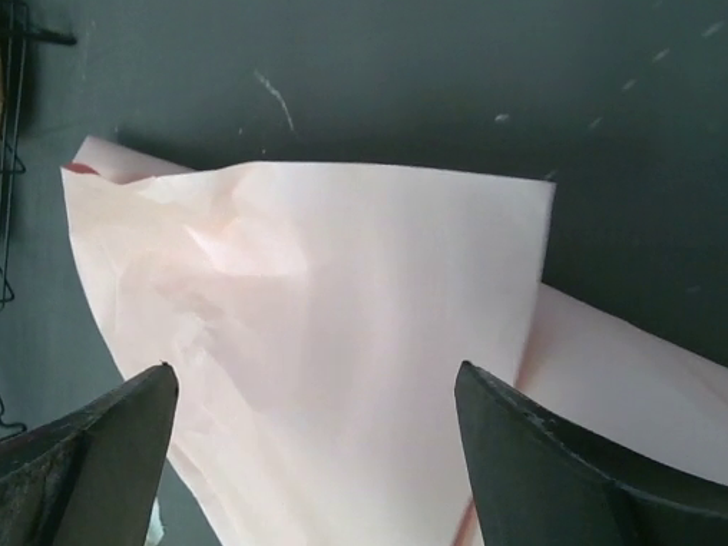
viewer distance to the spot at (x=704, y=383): 14.8cm
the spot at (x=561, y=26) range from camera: 19.6cm
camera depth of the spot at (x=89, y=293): 34.7cm
